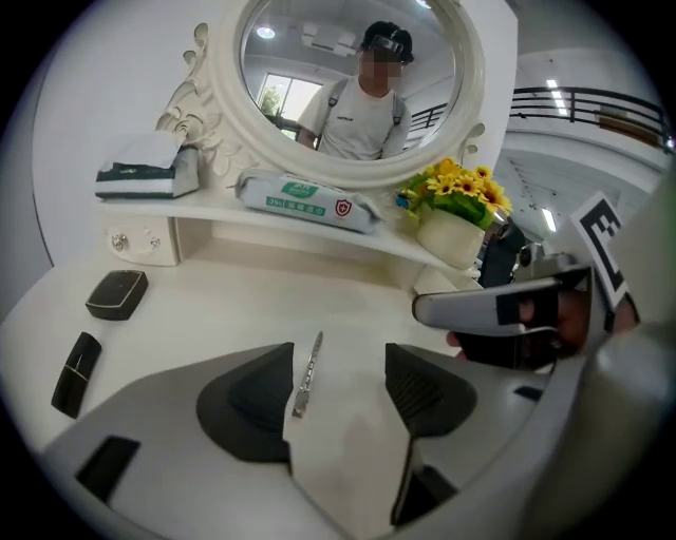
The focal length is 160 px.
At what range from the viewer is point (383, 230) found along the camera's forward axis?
287 mm

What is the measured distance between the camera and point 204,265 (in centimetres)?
19.1

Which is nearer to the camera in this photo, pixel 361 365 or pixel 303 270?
pixel 361 365

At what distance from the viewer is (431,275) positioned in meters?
0.257

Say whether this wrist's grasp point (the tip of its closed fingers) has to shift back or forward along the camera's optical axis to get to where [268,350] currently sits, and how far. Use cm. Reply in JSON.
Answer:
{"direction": "back", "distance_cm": 3.5}

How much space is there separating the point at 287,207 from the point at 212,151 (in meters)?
0.197

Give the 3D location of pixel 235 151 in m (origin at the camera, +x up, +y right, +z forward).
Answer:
(0.193, -0.171, 0.198)

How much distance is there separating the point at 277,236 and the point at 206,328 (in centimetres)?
20.6

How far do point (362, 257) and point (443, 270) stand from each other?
168 mm

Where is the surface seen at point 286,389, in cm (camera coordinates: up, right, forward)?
(-7.1, -3.1, 7.8)

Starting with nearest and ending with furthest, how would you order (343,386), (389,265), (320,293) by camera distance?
(343,386) → (320,293) → (389,265)

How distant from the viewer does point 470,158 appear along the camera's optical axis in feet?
0.864

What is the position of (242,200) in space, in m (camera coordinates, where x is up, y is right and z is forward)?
(0.078, -0.111, 0.157)

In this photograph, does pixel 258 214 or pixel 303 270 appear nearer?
pixel 258 214

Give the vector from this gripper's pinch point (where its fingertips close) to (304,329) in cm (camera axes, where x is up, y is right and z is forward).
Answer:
(-1.3, -4.6, 5.6)

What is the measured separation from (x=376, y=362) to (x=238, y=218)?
0.721 ft

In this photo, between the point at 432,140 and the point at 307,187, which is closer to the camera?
the point at 307,187

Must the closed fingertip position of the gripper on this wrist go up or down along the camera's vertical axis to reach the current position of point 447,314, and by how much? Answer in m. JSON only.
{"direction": "up", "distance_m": 0.022}

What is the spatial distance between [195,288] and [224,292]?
0.038 metres

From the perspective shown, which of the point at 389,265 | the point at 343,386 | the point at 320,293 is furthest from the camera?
the point at 389,265

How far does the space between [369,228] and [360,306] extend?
0.112 meters

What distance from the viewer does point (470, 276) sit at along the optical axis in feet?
0.945

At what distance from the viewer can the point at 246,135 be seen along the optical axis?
181 millimetres

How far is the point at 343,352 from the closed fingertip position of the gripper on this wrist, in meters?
0.057

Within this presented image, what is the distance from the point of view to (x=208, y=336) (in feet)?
0.391

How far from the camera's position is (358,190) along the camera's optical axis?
272 mm

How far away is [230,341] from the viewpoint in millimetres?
126
